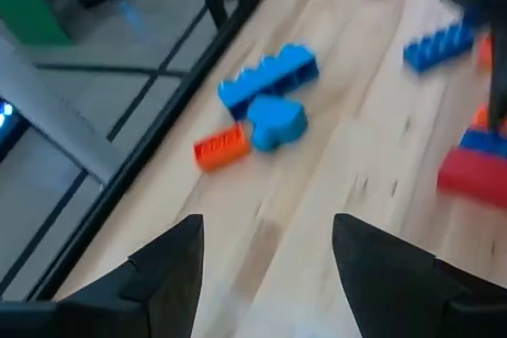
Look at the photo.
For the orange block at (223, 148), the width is 39 mm.
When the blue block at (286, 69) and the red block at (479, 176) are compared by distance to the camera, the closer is the red block.
